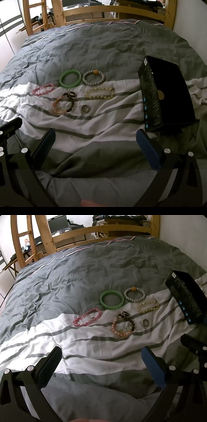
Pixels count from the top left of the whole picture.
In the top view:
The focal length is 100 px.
[request] How far is the spot at pixel column 121, row 72 from where the picture was taken? Reply in plain English.
[reply] It's 29.1 cm away.
[request] In this picture, how far from the camera is the black box at column 166, row 95? Reply in plain English.
[reply] Depth: 23.6 cm.
[request] How much distance separates the camera from the bed at column 112, row 48? Reply in plain English.
[reply] It's roughly 36.4 cm from the lens.
